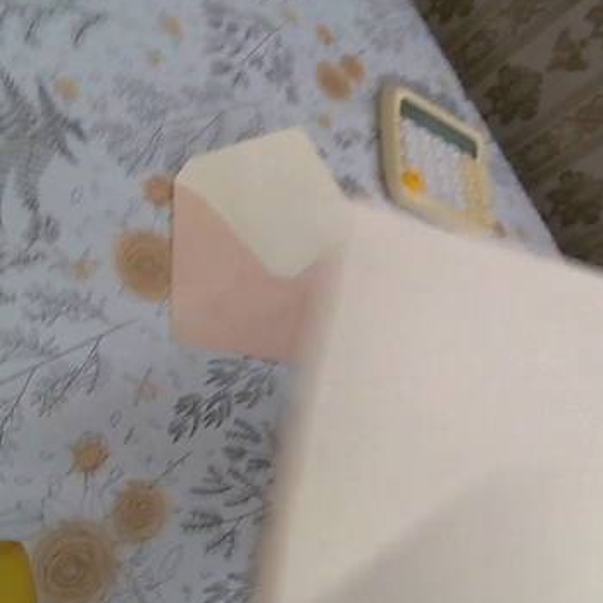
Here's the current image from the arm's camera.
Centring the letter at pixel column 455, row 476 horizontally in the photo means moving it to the left.
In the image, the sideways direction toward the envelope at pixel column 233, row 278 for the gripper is left.
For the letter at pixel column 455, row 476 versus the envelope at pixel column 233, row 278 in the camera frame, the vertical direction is down.
